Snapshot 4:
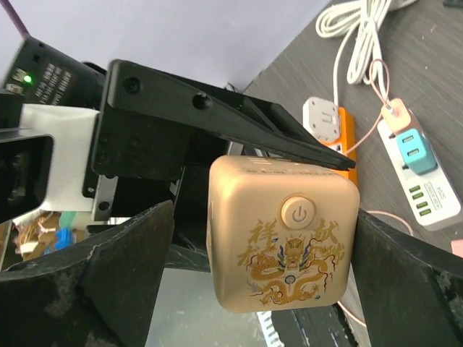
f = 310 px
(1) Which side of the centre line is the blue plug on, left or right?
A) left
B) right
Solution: B)
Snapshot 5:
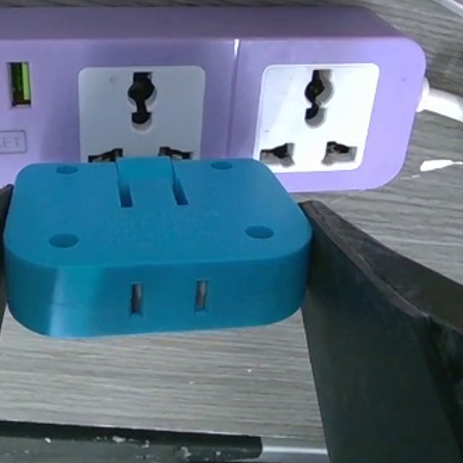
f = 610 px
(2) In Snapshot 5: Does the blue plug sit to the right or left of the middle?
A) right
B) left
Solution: B)
